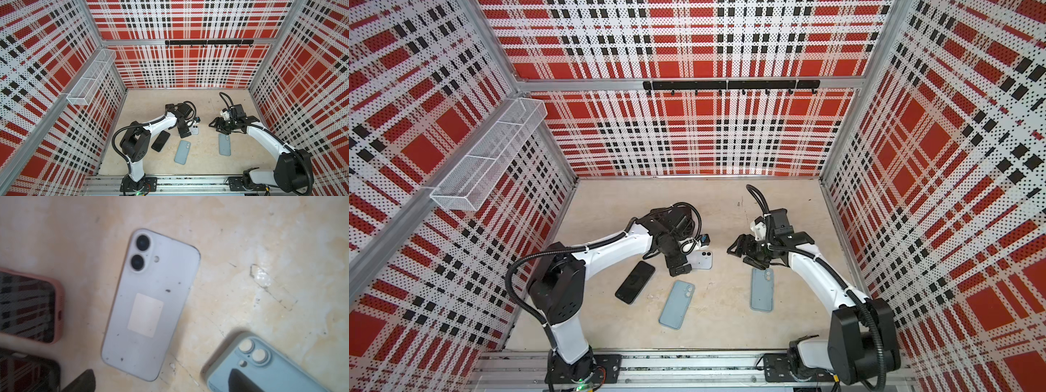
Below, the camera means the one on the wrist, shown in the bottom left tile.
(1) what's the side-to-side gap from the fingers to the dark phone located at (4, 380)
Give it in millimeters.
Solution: Left by 204 millimeters.
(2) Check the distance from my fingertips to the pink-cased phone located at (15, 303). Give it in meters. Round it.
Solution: 0.19 meters.
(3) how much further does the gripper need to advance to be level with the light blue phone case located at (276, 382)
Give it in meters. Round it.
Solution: 0.03 meters.
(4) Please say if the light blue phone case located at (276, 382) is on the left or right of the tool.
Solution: Right.
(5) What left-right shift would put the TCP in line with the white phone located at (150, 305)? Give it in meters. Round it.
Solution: Left by 0.01 meters.
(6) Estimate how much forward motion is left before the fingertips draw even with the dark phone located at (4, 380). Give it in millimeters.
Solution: 59 millimeters.
